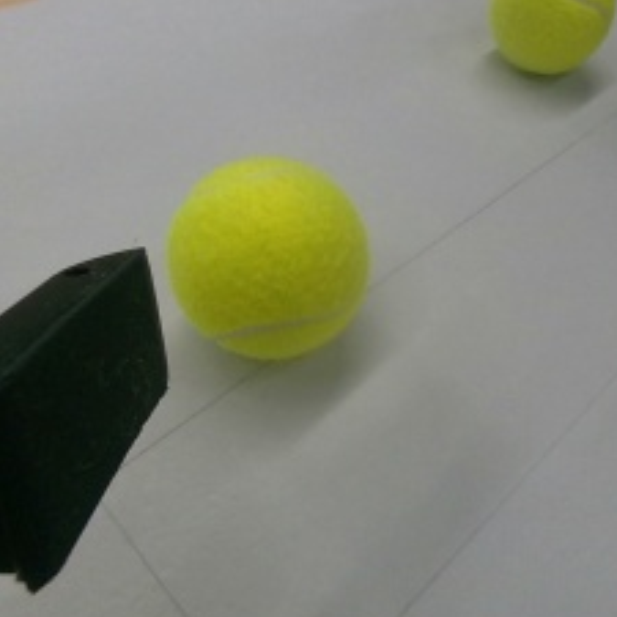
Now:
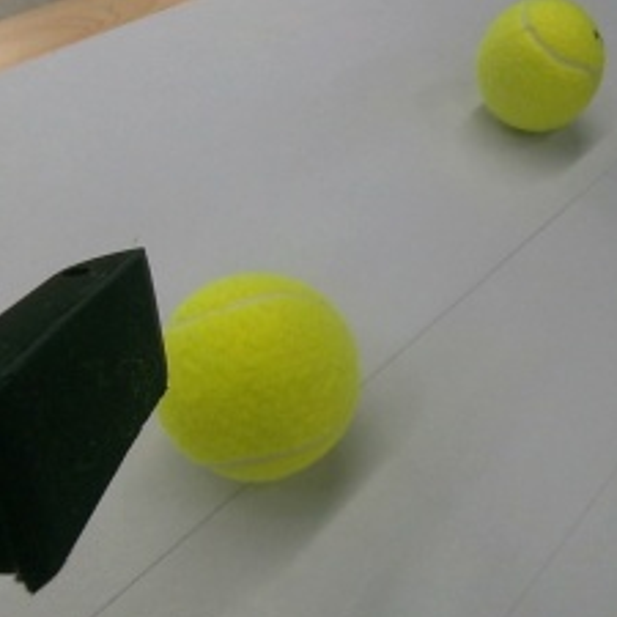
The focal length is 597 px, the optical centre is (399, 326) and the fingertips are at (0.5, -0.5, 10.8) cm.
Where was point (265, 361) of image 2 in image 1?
[279, 225]
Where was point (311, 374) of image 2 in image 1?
[323, 243]
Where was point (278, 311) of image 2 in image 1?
[293, 182]
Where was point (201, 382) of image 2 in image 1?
[217, 243]
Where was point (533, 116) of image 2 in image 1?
[544, 55]
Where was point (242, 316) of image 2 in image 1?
[259, 183]
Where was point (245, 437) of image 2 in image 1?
[258, 299]
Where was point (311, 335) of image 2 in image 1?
[324, 209]
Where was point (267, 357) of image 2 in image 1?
[282, 222]
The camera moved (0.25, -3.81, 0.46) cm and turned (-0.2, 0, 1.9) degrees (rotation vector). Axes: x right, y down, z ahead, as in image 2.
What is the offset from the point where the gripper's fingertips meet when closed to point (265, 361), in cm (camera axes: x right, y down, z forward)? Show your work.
In image 1: (279, 225)
Lens distortion: small
Corrected for the turn = (279, 225) rotated by (0.2, 0, -1.9) degrees = (276, 227)
Shift in y = 227 - 361 = -134 px
Pixels from centre = 227 - 326 = -99 px
Depth = (focal length · move down - pixels from centre · move ahead) / shift = (597 · (-3.81) - (-99) · 0.46) / (-134) = (-2274.57 - (-45.54)) / (-134) = -2229.03 / (-134) = 16.6 cm
Right of the camera = (x - centre x) · depth / focal length = (265 - 399) · 16.6 / 597 = -3.7 cm
Down from the camera = (y - centre y) · depth / focal length = (361 - 326) · 16.6 / 597 = 1.0 cm
From the fingertips = (right, down, depth) - fingertips = (-3.7, 1.0, 16.6) - (0.5, -0.5, 10.8) = (-4.2, 1.5, 5.8) cm
Would closing now pinch that exact spot? no
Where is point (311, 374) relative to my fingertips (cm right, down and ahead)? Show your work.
In image 1: (323, 243)
Lens distortion: small
Corrected for the turn = (323, 243) rotated by (0.2, 0, -1.9) degrees = (320, 243)
Shift in y = 243 - 374 = -131 px
Pixels from centre = 243 - 326 = -83 px
Depth = (focal length · move down - pixels from centre · move ahead) / shift = (597 · (-3.81) - (-83) · 0.46) / (-131) = (-2274.57 - (-38.18)) / (-131) = -2236.39 / (-131) = 17.1 cm
Right of the camera = (x - centre x) · depth / focal length = (311 - 399) · 17.1 / 597 = -2.5 cm
Down from the camera = (y - centre y) · depth / focal length = (374 - 326) · 17.1 / 597 = 1.4 cm
From the fingertips = (right, down, depth) - fingertips = (-2.5, 1.4, 17.1) - (0.5, -0.5, 10.8) = (-3.0, 1.9, 6.3) cm
Would closing now pinch that exact spot? no
